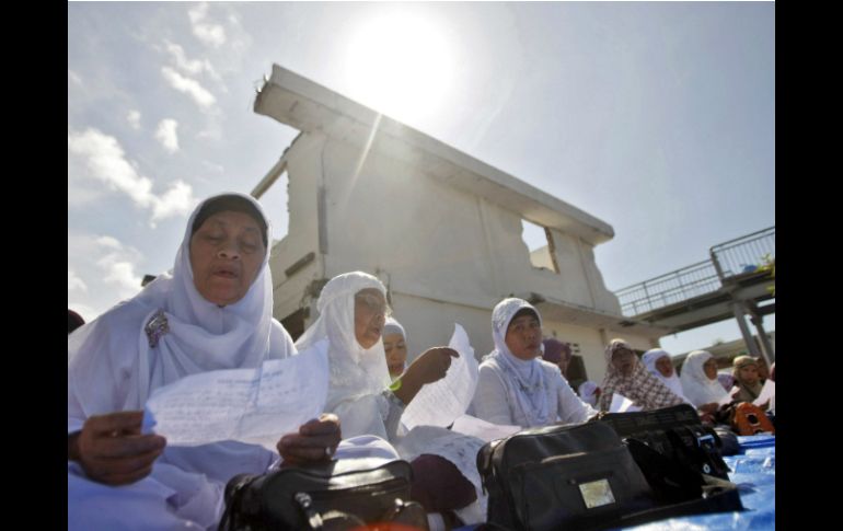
In this photo, of the black handbag seen at <674, 436> and the woman in white headscarf seen at <366, 357>, the more distant one is the woman in white headscarf.
The span of the woman in white headscarf seen at <366, 357> from edge to edge is 1.3 ft.
The seated woman seen at <523, 374> lies at roughly 6.6 ft from the camera.
